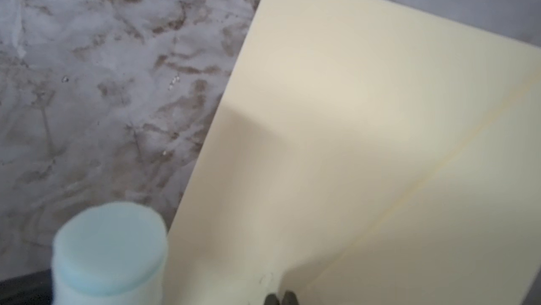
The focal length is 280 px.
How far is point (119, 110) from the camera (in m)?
0.127
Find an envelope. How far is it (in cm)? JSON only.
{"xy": [406, 140], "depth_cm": 8.9}
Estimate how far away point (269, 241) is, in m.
0.102
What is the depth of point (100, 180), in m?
0.129
